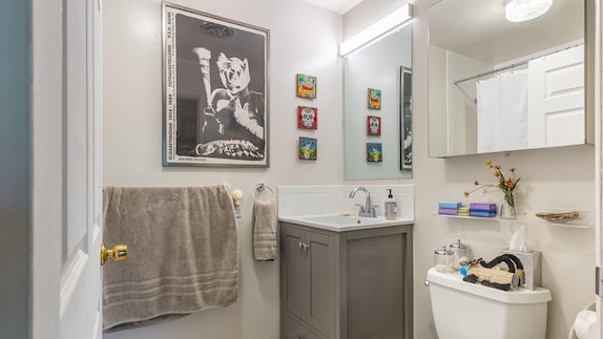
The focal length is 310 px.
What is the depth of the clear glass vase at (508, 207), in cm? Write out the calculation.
Opposite edges: (507, 193), (507, 218)
Physical span ≈ 10.9 cm
Span in the image = 218 - 193 = 25 px
Depth = focal length * physical span / span in the image = 310 * 10.9 / 25 = 135.2 cm
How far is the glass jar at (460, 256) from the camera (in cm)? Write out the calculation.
Opposite edges: (457, 239), (464, 265)
Physical span ≈ 13.2 cm
Span in the image = sqrt((464 - 457)^2 + (265 - 239)^2) = 27 px
Depth = focal length * physical span / span in the image = 310 * 13.2 / 27 = 151.6 cm
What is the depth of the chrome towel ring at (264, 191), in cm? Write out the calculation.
Opposite edges: (252, 194), (275, 194)
Physical span ≈ 14.6 cm
Span in the image = 275 - 252 = 23 px
Depth = focal length * physical span / span in the image = 310 * 14.6 / 23 = 196.8 cm
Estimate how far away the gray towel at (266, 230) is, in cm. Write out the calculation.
Opposite edges: (264, 200), (264, 261)
Physical span ≈ 37.5 cm
Span in the image = 261 - 200 = 61 px
Depth = focal length * physical span / span in the image = 310 * 37.5 / 61 = 190.6 cm
